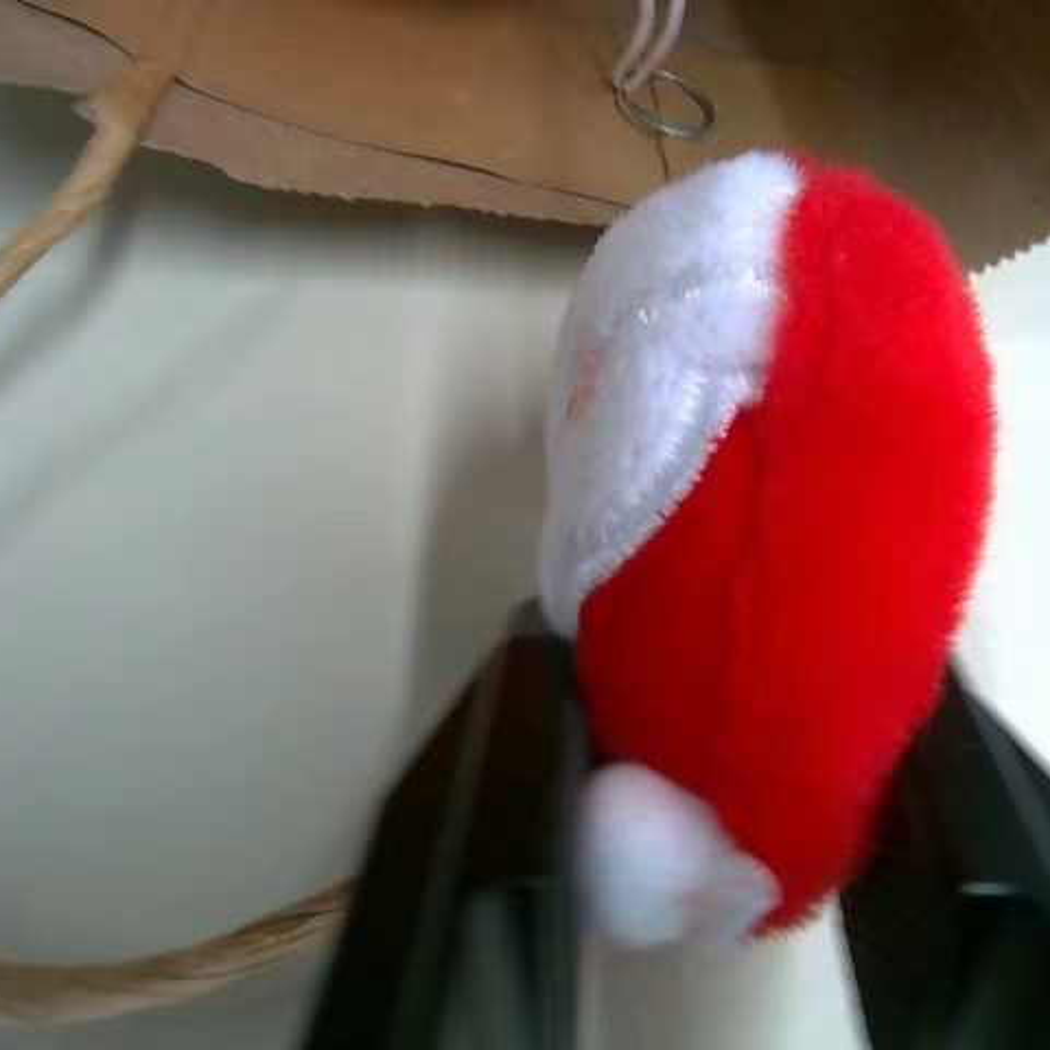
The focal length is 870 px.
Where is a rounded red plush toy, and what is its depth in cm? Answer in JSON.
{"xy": [771, 436], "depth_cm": 6.4}
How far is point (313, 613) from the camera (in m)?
0.115
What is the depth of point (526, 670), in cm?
6.7
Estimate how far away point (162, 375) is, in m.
0.125
